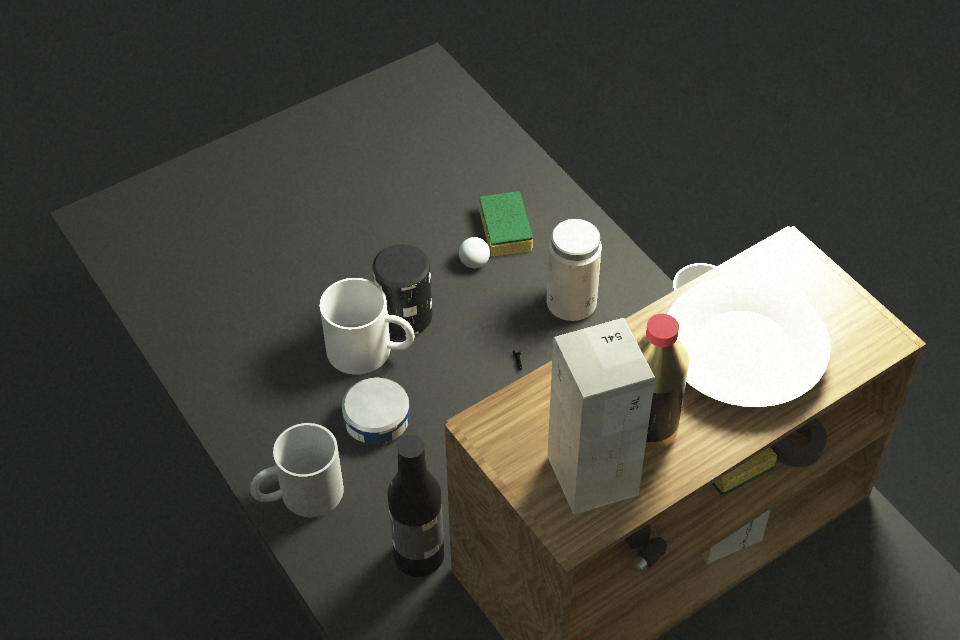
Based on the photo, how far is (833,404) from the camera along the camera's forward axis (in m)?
1.527

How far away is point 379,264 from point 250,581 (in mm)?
868

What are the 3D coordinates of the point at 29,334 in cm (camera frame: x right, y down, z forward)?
(-88.1, 2.8, 288.5)

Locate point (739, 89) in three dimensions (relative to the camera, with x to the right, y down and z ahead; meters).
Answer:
(0.582, -0.517, 3.309)

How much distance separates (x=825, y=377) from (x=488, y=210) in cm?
66.6

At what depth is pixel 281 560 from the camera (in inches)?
69.11

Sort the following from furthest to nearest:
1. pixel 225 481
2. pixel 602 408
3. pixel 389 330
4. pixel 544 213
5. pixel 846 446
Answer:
1. pixel 544 213
2. pixel 389 330
3. pixel 225 481
4. pixel 846 446
5. pixel 602 408

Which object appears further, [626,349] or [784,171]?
[784,171]

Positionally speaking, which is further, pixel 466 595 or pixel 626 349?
pixel 466 595

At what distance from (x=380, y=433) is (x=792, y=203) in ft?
5.003

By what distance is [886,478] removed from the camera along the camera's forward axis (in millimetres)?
2662

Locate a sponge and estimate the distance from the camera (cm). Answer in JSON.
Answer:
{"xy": [505, 224], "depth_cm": 205.1}

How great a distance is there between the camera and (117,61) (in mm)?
3384

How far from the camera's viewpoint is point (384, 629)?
1.698m

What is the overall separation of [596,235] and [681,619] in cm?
50.1

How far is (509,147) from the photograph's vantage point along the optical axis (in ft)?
7.180

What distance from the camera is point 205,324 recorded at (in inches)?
78.03

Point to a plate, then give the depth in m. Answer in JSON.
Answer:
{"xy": [751, 341], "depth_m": 1.568}

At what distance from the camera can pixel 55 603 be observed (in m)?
2.517
